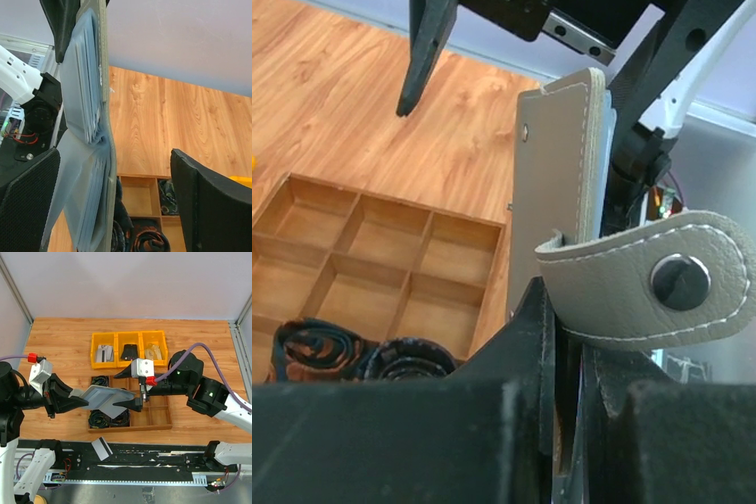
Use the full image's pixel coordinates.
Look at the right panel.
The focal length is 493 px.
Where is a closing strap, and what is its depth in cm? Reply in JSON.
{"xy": [654, 282], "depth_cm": 8.0}
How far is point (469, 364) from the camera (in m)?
0.089
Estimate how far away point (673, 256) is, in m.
0.079
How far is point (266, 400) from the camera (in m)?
0.034
